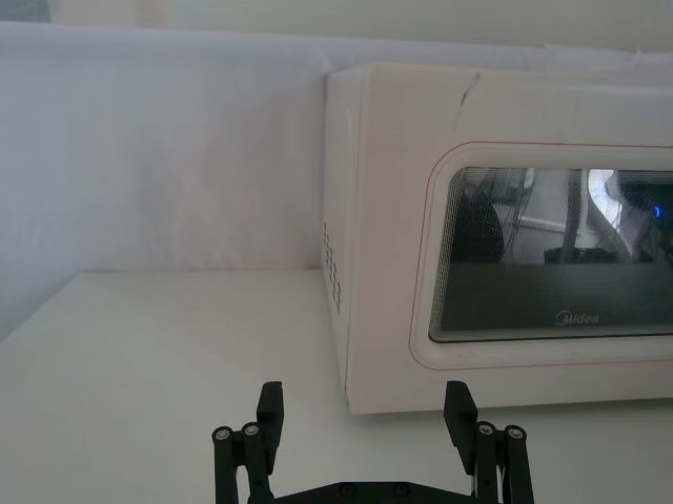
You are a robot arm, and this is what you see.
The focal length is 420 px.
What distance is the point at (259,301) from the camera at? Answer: ~48.8 centimetres
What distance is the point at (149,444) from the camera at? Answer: ~29.4 centimetres
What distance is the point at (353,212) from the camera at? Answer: ~25.4 centimetres
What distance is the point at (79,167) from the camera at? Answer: ~49.8 centimetres
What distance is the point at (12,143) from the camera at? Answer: ~48.1 centimetres
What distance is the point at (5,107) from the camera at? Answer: ~46.7 centimetres
